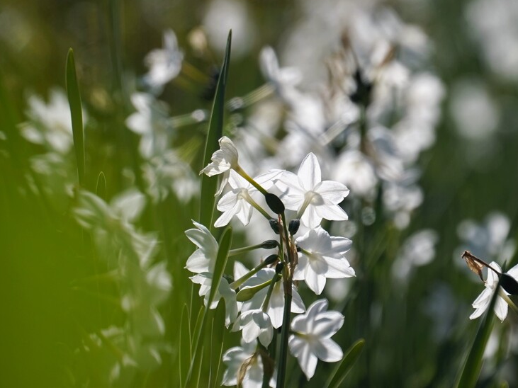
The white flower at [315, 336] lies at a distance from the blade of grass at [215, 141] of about 3.6 inches.
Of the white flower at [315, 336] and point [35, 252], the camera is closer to point [35, 252].
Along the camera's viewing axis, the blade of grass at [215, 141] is 17.5 inches out.
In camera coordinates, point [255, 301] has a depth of 16.8 inches.
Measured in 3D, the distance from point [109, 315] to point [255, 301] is 3.6 inches.
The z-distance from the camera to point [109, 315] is 19.1 inches.
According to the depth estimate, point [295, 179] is 16.8 inches from the camera.
